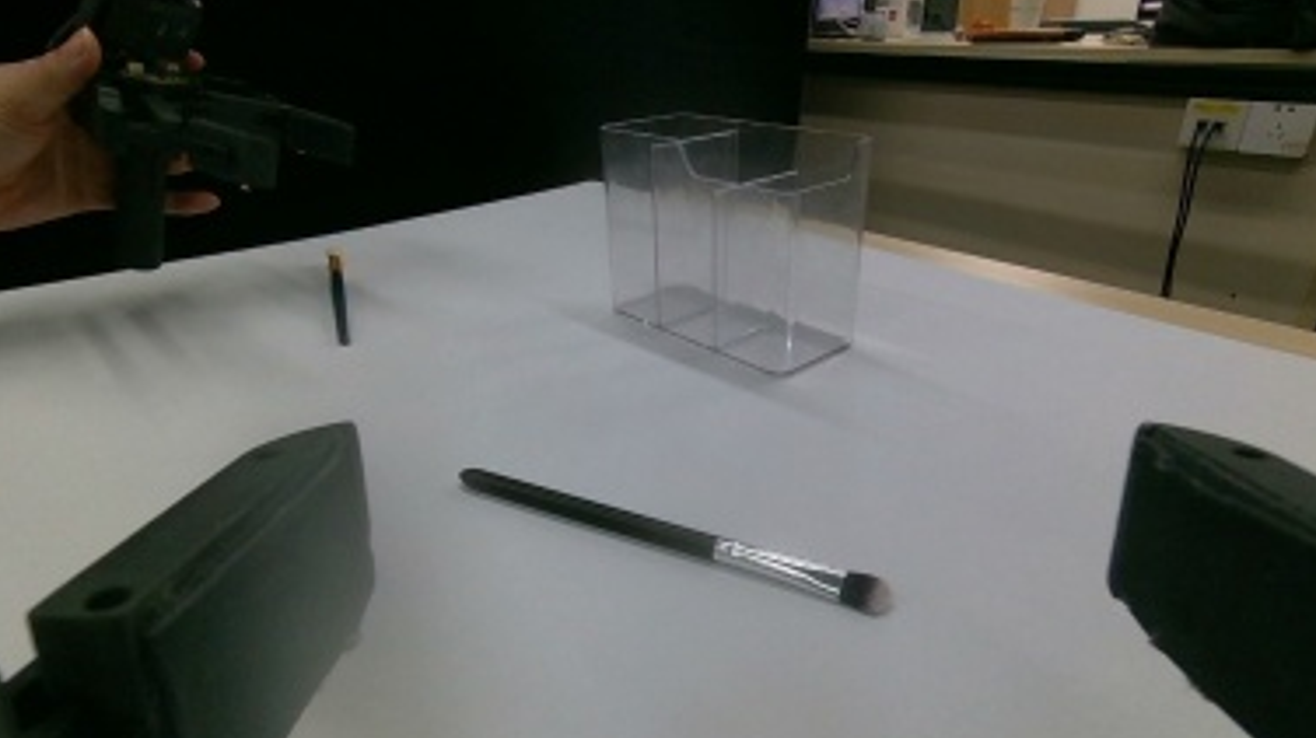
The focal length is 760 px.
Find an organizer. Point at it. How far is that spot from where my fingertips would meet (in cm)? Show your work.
Where the fingertips would meet: pixel (727, 441), depth ≈ 11.2 cm
Organizer: pixel (736, 243), depth ≈ 33.8 cm
Forward = object depth − fingertip depth = 33.8 − 11.2 = 22.6 cm
Right of the fingertips ≈ 2.2 cm
Down from the fingertips ≈ -7.5 cm
Straight-line distance = √(forward² + right² + down²) = √(22.6² + 2.2² + (-7.5)²) = 23.9 cm
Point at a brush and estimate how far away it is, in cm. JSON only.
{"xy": [680, 540], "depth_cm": 24.1}
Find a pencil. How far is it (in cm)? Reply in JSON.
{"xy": [337, 299], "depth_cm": 43.5}
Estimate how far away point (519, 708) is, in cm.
19.0
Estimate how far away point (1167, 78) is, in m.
1.21
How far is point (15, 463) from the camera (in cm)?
30.1
